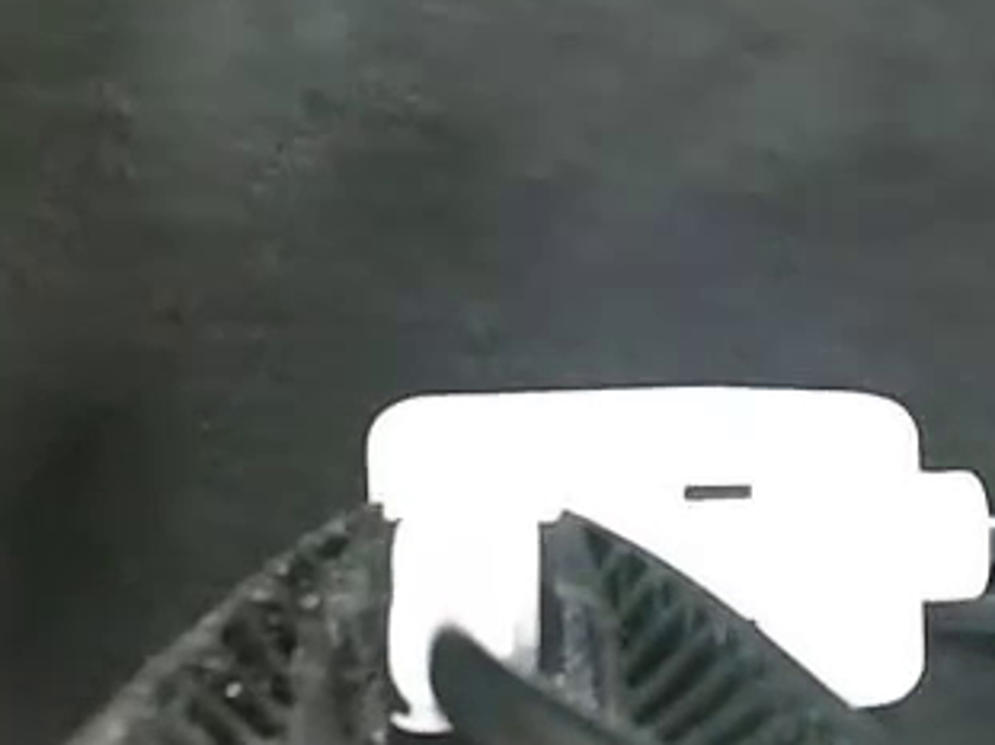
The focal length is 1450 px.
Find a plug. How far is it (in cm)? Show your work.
Location: (683, 535)
Edge pixels: (392, 565), (989, 534)
Span in pixels = sqrt((989 - 392)^2 + (565 - 534)^2) = 598 px
Real span: about 5.4 cm
Distance = focal length * real span / span in pixels = 1450 * 5.4 / 598 = 13.1 cm
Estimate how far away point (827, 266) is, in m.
0.145
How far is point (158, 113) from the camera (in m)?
0.147
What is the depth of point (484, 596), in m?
0.126
